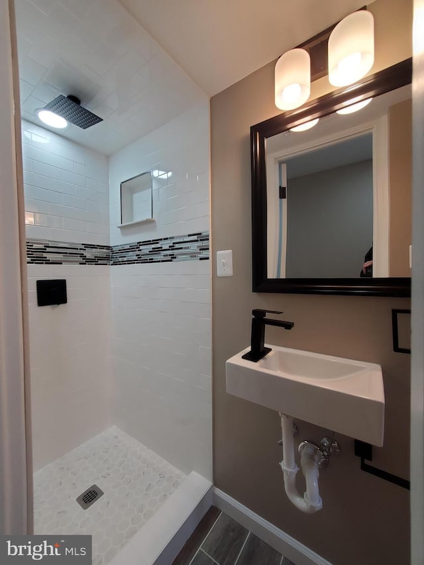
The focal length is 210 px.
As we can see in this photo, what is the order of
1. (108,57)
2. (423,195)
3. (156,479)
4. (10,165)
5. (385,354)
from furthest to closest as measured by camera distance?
(156,479)
(108,57)
(385,354)
(10,165)
(423,195)

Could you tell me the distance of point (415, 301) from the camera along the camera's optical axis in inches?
16.3

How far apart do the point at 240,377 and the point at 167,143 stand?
4.63 ft

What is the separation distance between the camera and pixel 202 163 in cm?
121

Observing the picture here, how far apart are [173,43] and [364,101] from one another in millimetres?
818

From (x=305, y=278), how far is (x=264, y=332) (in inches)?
12.2

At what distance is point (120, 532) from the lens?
1.07 metres

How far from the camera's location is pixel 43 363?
1.43m

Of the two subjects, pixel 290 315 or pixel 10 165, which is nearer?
pixel 10 165

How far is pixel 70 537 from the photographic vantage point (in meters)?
0.82

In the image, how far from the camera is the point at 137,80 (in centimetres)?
106

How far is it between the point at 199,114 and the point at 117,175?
32.6 inches

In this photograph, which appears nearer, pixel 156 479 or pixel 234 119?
pixel 234 119

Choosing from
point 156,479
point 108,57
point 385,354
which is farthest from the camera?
point 156,479

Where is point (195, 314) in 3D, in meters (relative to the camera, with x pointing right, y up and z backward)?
(-0.10, -0.19, -1.27)

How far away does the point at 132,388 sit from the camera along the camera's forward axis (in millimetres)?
1630

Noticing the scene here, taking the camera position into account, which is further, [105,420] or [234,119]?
[105,420]

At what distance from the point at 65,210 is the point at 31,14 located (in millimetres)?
955

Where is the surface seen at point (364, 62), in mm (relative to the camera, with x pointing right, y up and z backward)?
(524, 759, -740)

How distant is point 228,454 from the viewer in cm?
118

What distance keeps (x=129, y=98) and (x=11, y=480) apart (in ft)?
5.25

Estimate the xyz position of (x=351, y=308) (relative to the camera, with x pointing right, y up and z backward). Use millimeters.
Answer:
(545, -101, -838)

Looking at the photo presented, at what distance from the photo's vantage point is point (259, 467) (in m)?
1.07
